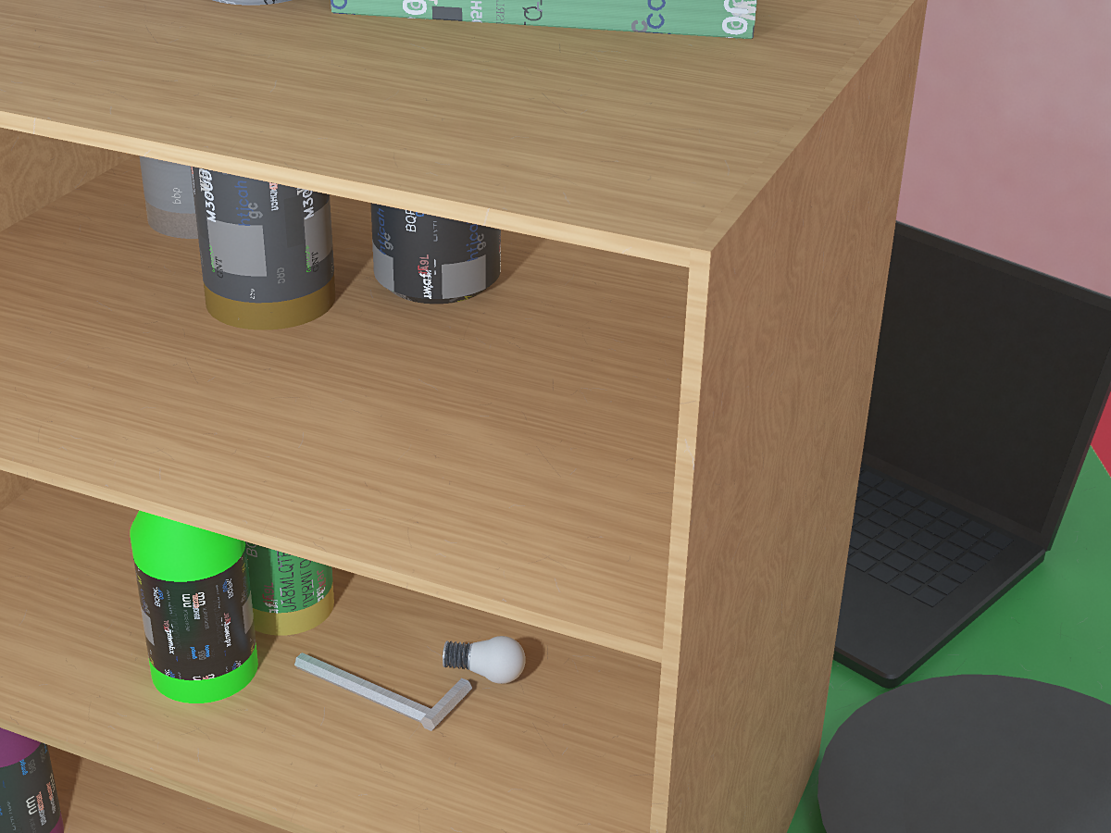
The camera's distance to point (1011, 505) is greater than its distance to the hex key at (384, 694) by 40.4 centimetres.
The estimated depth of the bulb at (487, 658) from the camera is 78.5 centimetres.
The actual distance between point (605, 540) and the hex key at (384, 694) is close to 20.0 centimetres.
In camera coordinates, the bottle at (194, 609) has a depth of 75.0 centimetres.
Depth comparison of point (979, 404) and point (77, 252): the farther is point (979, 404).
The distance separating the bottle at (194, 609) and the bulb at (487, 658) is roughly 14.5 centimetres.
